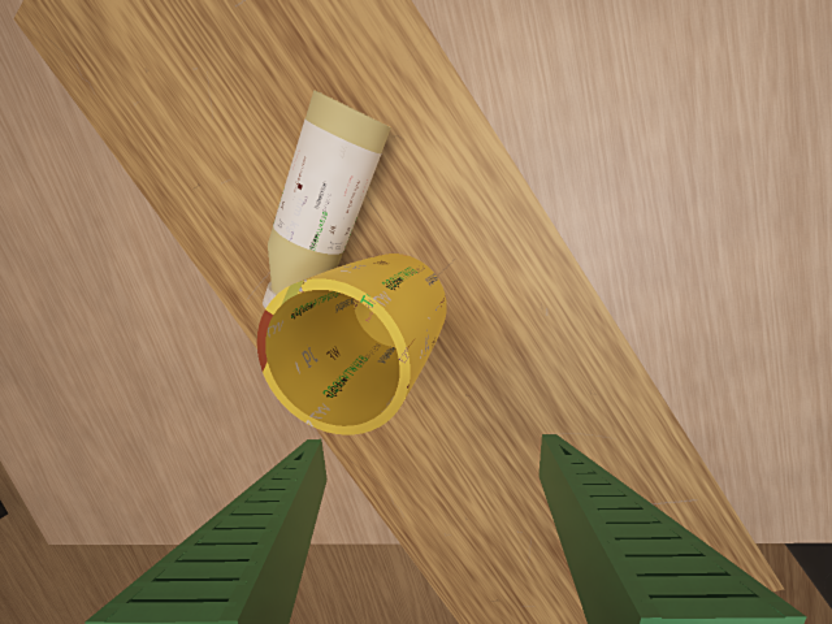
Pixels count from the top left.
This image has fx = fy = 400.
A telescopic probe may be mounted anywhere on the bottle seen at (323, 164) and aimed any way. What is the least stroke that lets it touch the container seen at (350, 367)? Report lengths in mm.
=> 6 millimeters.
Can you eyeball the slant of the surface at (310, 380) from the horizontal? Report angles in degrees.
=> 89°.
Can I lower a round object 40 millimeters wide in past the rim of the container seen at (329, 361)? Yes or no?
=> Yes.
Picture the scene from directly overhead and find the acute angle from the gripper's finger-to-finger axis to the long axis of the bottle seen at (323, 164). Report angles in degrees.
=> 63°.
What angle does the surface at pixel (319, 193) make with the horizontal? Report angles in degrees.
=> 18°.
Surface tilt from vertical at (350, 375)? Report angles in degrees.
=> 2°.
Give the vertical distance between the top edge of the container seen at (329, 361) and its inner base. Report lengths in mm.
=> 93 millimeters.
